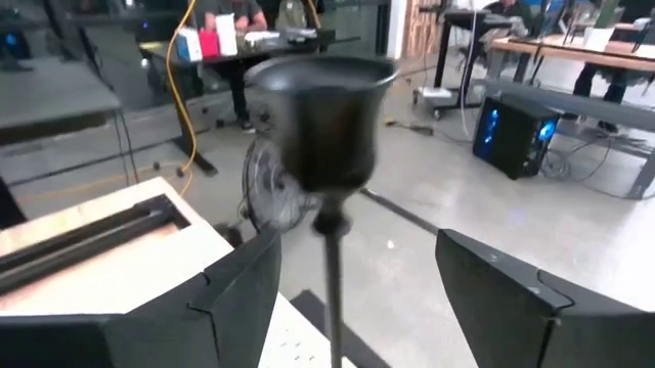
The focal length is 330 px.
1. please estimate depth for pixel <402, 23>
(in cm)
529.0 cm
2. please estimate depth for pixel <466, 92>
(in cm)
337.5 cm
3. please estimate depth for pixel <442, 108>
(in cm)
344.7 cm
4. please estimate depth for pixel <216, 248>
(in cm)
34.8 cm
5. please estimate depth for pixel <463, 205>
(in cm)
214.4 cm
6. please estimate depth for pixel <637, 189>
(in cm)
223.7 cm
